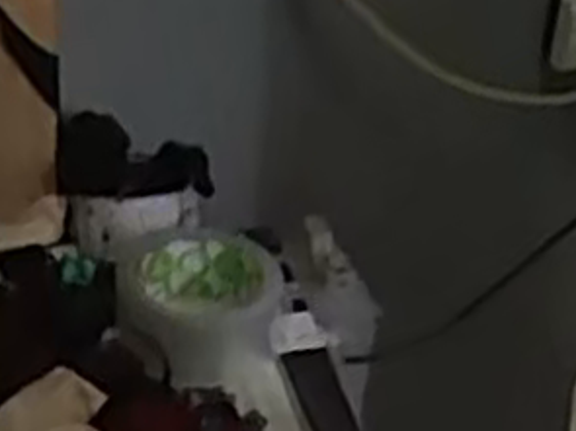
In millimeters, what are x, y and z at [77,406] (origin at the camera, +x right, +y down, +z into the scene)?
(-111, 101, 745)

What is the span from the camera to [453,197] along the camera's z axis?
127.9 cm

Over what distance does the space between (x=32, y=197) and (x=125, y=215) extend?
0.06 meters

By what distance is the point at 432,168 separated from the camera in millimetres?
1269

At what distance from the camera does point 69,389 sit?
2.442 ft

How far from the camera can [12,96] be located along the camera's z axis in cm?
86.1

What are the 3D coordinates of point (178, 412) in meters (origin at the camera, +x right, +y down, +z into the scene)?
(-0.060, 0.108, 0.772)

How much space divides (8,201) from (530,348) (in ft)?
1.73

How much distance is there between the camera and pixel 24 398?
2.404 feet

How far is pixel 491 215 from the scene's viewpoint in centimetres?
128.9

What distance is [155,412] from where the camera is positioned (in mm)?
766

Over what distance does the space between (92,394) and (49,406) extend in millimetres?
24

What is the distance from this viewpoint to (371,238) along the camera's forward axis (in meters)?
1.26

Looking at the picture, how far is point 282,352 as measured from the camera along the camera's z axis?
87.1 centimetres

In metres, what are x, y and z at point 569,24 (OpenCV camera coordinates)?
(0.205, -0.139, 1.043)
